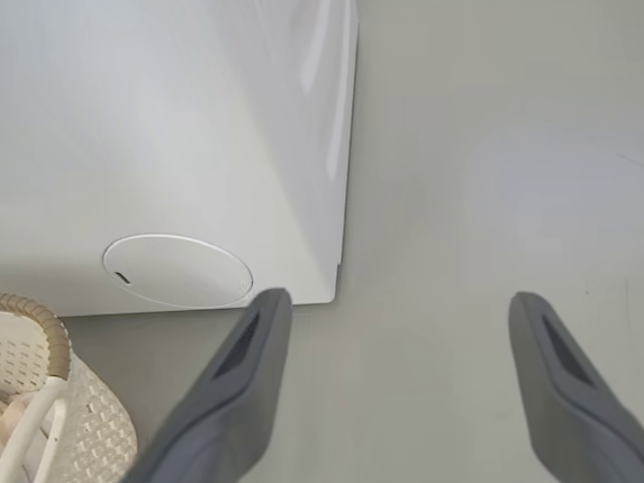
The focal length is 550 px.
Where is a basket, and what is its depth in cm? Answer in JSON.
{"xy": [90, 442], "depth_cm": 33.3}
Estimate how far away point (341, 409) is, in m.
0.411
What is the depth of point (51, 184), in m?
0.328
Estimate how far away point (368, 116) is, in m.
0.594
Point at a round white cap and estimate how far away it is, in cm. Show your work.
Position in the image: (177, 271)
Endpoints: (106, 271), (250, 271)
Size in the image = 250 - 106 = 144 px
True size ≈ 11.1 cm
Distance = focal length · true size / size in the image = 550 · 11.1 / 144 = 42.4 cm
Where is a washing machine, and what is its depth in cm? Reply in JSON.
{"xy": [35, 92], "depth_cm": 26.9}
